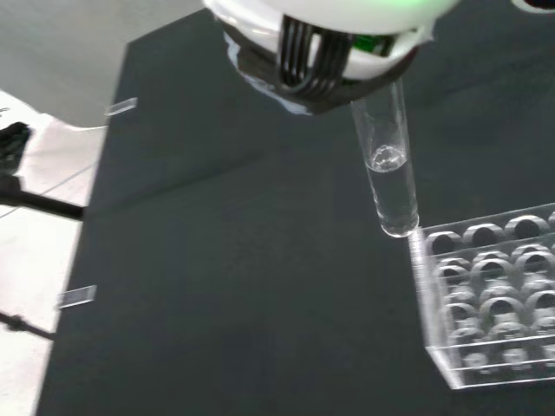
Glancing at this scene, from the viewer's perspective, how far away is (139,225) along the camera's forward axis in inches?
22.11

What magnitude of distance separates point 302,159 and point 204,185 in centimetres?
11.1

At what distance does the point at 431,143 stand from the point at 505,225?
0.117 meters

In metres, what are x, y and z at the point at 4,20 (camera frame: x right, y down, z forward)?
(-0.605, -0.416, 1.174)

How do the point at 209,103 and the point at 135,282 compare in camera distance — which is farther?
the point at 209,103

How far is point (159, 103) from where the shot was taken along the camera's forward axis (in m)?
0.675

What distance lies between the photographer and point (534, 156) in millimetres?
409

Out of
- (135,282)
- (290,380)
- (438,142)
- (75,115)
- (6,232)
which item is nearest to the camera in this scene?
(290,380)

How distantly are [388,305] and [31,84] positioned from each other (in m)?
1.294

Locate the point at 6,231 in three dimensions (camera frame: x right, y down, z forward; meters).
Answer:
(-0.933, 0.079, 1.826)

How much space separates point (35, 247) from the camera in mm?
1711

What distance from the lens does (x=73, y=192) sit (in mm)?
1668

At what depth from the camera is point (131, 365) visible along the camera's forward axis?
0.464 metres

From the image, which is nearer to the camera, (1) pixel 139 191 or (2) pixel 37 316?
(1) pixel 139 191

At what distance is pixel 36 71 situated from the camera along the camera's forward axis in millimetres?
1326

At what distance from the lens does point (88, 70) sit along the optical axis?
4.199ft

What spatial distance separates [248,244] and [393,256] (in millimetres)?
136
